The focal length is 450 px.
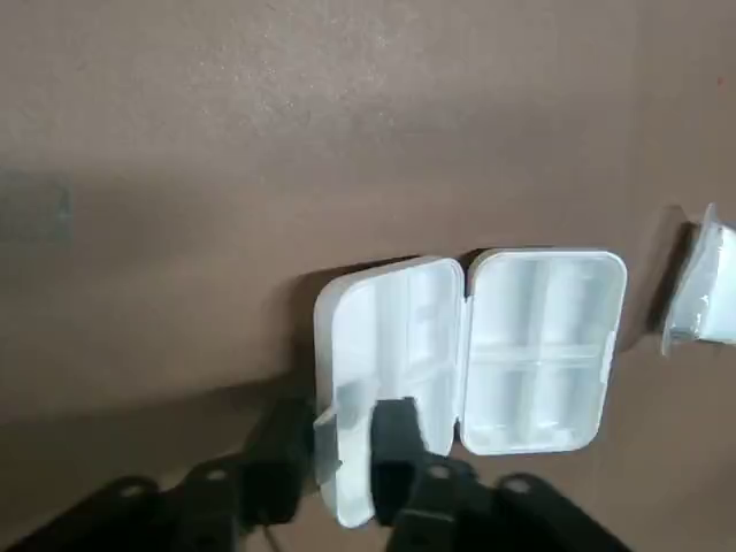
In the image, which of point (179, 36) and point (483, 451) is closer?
point (179, 36)

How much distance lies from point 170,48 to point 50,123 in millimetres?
43

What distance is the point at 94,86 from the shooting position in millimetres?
136

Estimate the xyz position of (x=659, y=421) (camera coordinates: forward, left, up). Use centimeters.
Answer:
(32.5, -21.3, -10.4)

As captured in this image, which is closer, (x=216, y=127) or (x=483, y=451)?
(x=216, y=127)

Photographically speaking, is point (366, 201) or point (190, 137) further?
point (366, 201)

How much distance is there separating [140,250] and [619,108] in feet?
0.767

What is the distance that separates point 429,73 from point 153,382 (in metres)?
0.163

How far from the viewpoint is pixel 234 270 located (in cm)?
16.9

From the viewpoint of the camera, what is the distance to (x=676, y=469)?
355 millimetres

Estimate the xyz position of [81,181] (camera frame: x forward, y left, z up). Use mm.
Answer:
(141, 93, 32)

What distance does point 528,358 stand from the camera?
0.730ft

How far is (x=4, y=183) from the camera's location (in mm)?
134

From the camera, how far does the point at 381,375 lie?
0.615 feet

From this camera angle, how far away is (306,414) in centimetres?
13.3

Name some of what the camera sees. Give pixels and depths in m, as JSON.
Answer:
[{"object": "medicine box", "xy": [541, 345], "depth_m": 0.221}]

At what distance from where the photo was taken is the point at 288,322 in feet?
0.603
